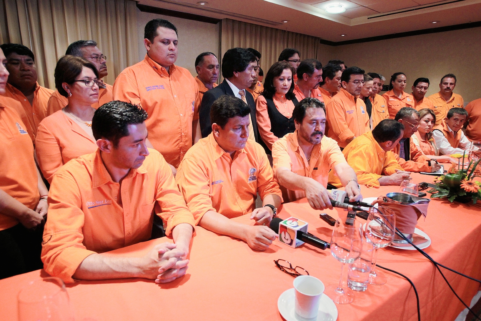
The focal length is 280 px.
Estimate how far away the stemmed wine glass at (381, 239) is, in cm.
108.0
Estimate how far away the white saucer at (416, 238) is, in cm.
128.4
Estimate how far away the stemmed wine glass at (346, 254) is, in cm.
96.6
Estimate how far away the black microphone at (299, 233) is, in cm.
120.9
